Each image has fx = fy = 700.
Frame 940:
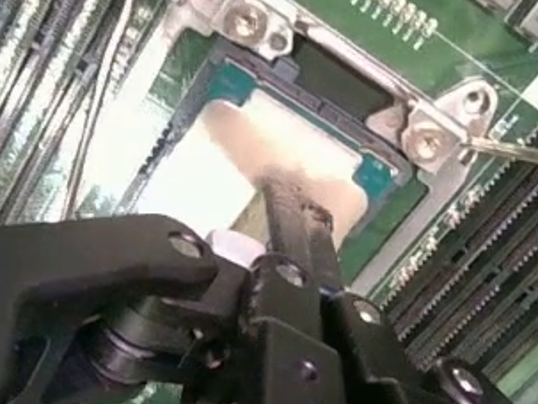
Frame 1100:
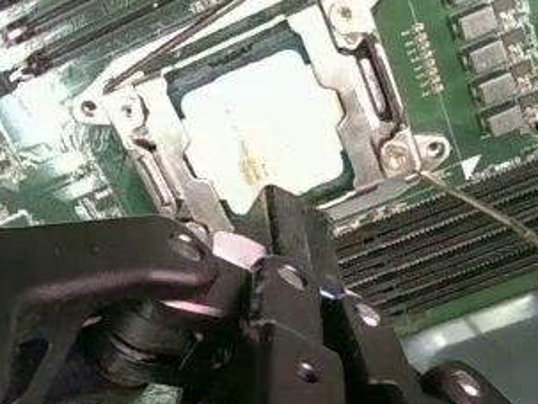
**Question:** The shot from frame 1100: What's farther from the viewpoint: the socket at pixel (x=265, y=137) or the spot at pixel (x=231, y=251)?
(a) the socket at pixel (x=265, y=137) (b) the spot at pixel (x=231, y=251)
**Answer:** a

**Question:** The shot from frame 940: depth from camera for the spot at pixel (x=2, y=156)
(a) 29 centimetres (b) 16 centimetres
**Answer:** b

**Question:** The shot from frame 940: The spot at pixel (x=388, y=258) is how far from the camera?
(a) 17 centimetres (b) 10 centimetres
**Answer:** a

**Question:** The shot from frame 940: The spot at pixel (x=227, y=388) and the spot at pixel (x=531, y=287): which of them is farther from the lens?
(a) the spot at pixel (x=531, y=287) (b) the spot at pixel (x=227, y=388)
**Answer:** a

